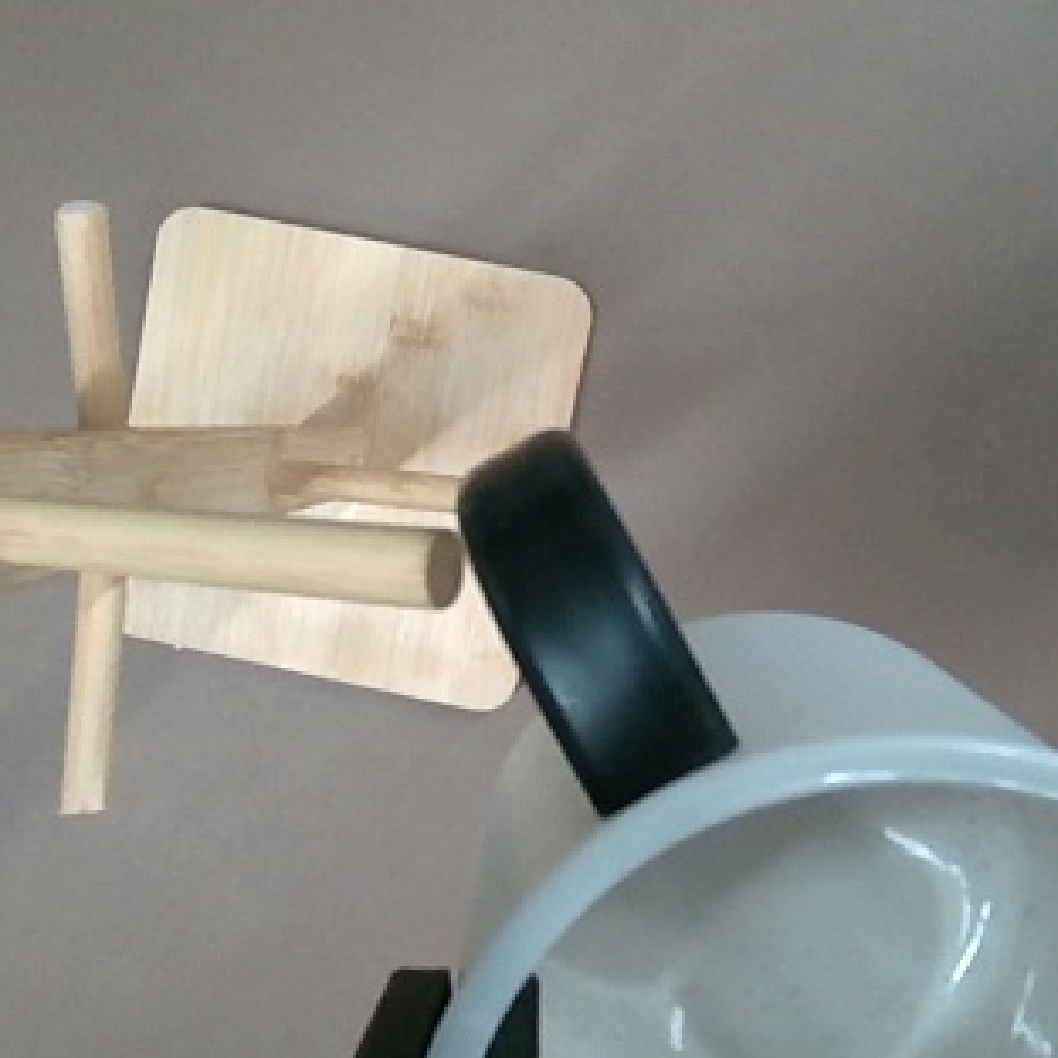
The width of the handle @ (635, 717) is 0.6 in.
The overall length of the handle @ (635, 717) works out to 1.4 in.
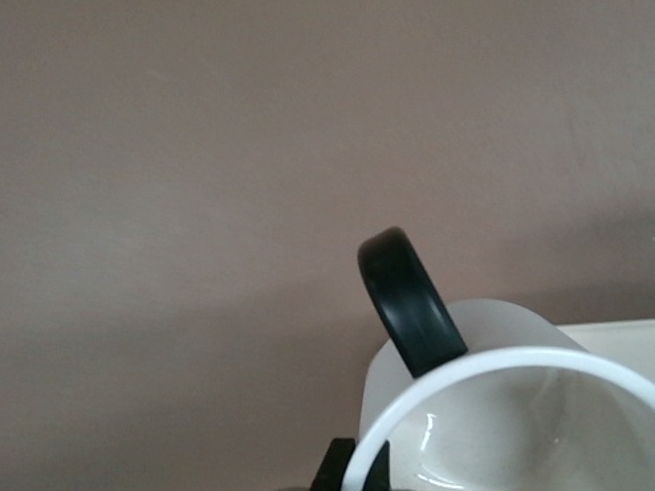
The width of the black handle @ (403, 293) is 0.6 in.
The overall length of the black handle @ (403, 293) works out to 1.4 in.
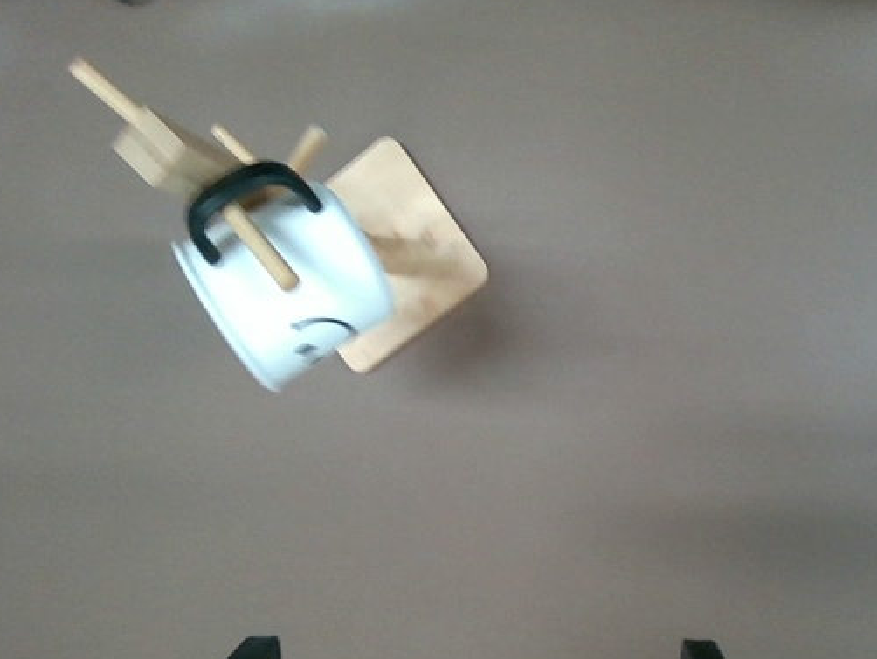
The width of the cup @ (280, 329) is 3.5 in.
